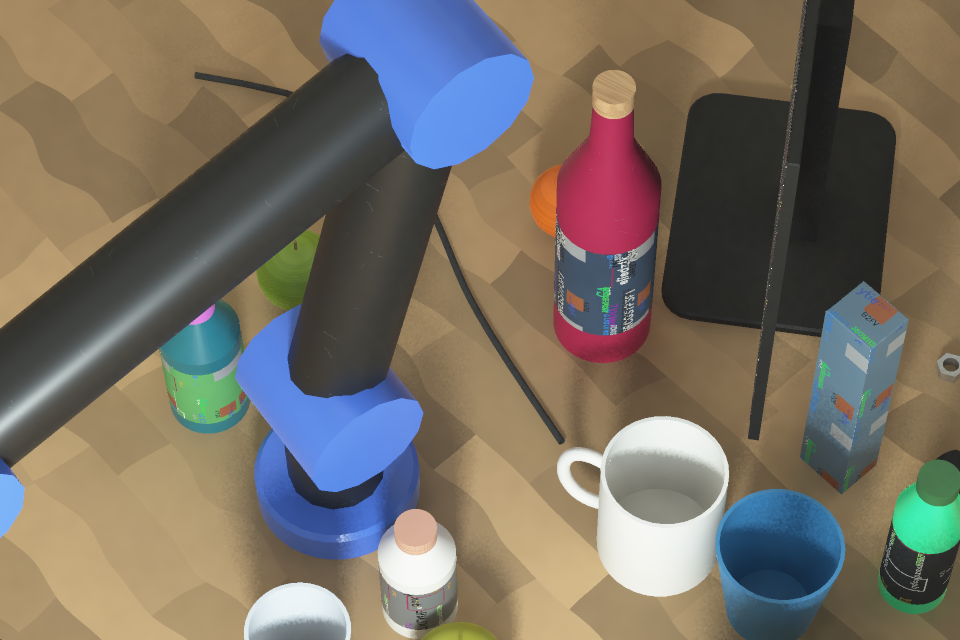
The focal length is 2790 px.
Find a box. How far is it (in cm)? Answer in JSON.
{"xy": [853, 386], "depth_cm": 197.6}
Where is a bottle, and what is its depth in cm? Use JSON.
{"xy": [922, 540], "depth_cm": 195.0}
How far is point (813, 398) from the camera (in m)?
2.036
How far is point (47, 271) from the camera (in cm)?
221.1
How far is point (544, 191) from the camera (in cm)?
218.8
